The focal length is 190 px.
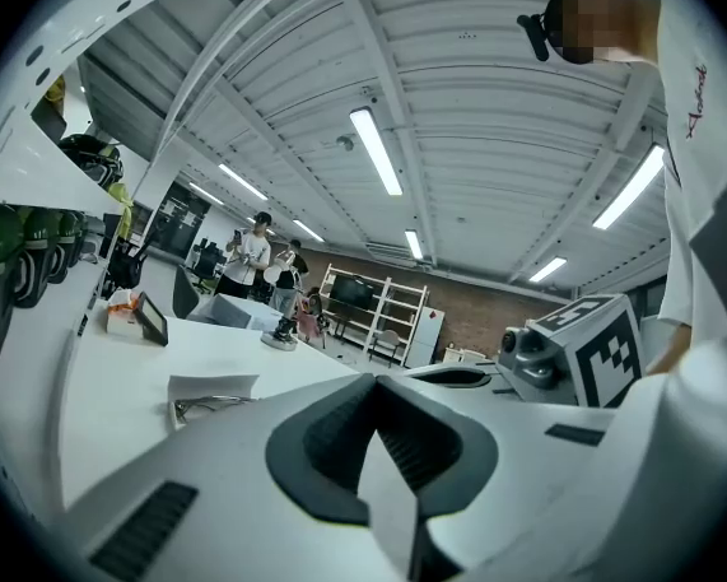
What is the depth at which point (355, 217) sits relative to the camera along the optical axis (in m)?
3.949

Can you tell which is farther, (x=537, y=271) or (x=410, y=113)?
(x=537, y=271)

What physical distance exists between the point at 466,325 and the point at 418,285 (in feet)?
4.963

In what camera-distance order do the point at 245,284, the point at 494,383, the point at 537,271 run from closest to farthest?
1. the point at 494,383
2. the point at 245,284
3. the point at 537,271

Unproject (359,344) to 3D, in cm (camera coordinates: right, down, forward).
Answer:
(-9.3, 126.3, 445.9)

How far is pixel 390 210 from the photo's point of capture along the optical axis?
325.7 cm

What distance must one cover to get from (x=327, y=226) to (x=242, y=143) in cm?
276.9

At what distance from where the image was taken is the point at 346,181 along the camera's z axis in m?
2.815

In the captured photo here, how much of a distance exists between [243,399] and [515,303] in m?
5.400

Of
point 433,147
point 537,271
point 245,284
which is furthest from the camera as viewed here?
point 537,271

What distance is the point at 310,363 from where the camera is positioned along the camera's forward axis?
66.1 centimetres

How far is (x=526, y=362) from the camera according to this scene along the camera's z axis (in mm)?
98

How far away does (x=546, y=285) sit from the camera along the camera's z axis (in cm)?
348.8

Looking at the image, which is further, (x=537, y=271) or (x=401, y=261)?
(x=401, y=261)

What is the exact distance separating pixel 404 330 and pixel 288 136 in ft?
13.979

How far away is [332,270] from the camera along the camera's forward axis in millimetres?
4967

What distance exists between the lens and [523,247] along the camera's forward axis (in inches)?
107.15

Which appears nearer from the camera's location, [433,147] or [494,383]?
[494,383]

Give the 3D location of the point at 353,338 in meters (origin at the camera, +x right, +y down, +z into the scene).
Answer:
(-0.244, 1.121, 4.504)

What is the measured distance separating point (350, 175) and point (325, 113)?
3.456 ft

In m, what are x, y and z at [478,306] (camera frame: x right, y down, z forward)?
(2.762, 0.402, 4.214)

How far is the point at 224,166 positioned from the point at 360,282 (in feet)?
12.222

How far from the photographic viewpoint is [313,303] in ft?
11.222
